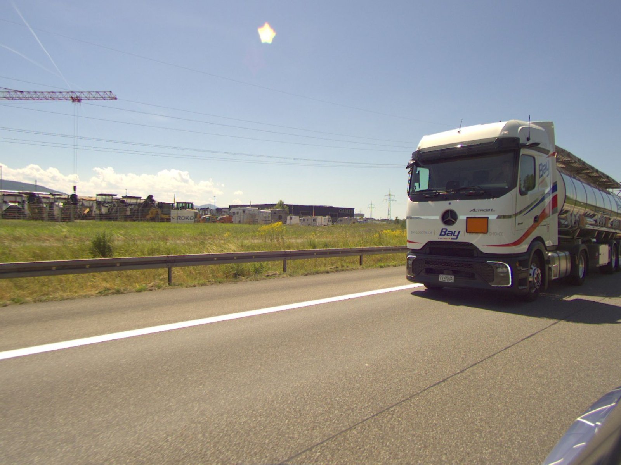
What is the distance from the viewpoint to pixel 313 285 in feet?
32.2

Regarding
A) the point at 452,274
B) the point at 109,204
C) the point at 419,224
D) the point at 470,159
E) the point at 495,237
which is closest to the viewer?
the point at 495,237

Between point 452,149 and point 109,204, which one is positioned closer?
point 452,149

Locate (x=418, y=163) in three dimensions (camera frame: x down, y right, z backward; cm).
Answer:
(-152, 246, -906)

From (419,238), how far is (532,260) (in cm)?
226

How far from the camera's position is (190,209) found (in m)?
51.1

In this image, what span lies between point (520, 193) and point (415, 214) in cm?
217

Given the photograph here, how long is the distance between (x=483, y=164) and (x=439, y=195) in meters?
2.24

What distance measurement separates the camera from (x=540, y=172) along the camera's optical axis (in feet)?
27.8

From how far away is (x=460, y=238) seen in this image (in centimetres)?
845

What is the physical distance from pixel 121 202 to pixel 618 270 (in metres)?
48.0

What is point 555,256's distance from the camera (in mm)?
9760

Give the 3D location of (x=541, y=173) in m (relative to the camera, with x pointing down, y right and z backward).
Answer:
(-1.20, 4.85, -8.53)

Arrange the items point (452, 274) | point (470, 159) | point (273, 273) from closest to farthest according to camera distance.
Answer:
1. point (452, 274)
2. point (470, 159)
3. point (273, 273)

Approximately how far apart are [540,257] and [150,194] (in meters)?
48.8

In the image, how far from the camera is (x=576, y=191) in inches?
431

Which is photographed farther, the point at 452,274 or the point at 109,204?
the point at 109,204

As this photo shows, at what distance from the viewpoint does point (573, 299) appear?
8.56m

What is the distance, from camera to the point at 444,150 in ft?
29.6

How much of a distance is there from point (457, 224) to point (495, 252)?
2.97 ft

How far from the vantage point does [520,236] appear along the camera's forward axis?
787 centimetres

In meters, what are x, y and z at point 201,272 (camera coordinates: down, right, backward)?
(1.32, -3.75, -12.93)

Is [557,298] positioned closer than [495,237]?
No
